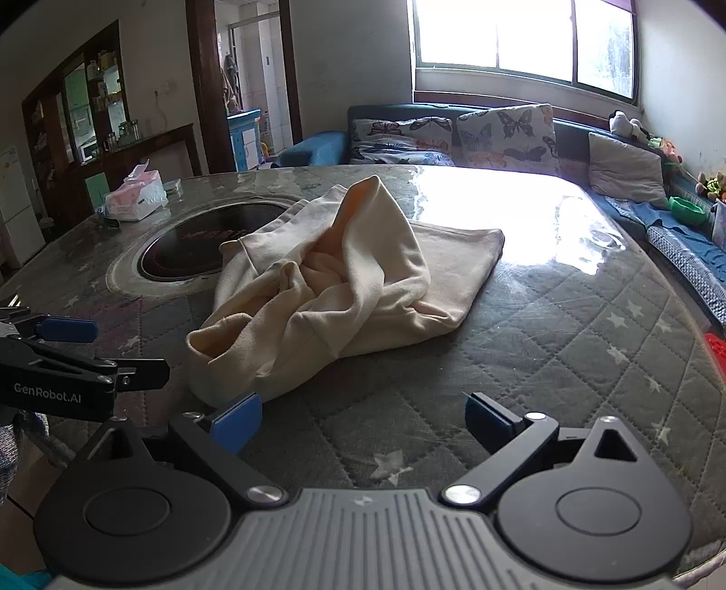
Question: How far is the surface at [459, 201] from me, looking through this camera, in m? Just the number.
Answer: 0.463

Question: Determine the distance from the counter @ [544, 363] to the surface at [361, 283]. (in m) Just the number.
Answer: 0.140

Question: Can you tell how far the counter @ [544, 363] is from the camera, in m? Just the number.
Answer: 0.211

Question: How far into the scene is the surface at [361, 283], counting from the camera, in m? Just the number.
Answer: 0.215

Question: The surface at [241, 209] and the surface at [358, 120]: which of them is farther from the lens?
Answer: surface at [358, 120]

